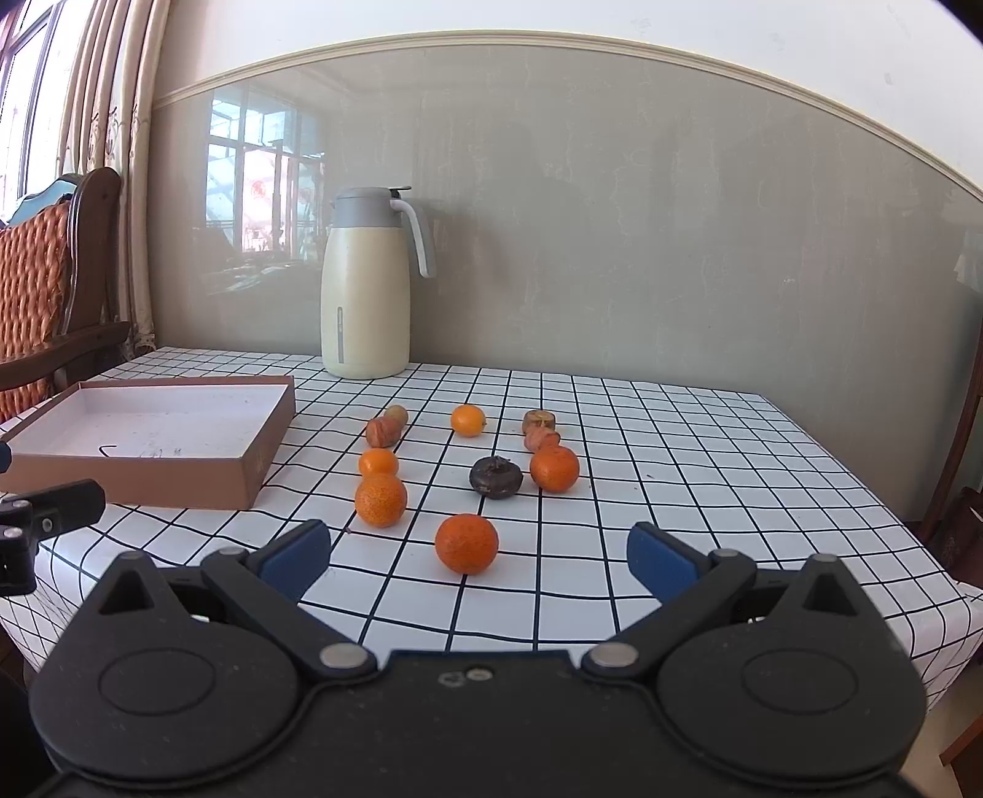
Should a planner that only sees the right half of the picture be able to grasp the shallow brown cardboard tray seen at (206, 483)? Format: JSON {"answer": "no"}
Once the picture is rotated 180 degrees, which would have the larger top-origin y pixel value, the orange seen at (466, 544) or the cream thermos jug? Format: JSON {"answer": "the cream thermos jug"}
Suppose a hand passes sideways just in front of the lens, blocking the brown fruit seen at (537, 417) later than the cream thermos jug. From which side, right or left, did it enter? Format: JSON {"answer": "left"}
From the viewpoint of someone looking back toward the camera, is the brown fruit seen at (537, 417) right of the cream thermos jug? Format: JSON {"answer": "no"}
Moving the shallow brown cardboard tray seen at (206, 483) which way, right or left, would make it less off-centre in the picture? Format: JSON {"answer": "right"}
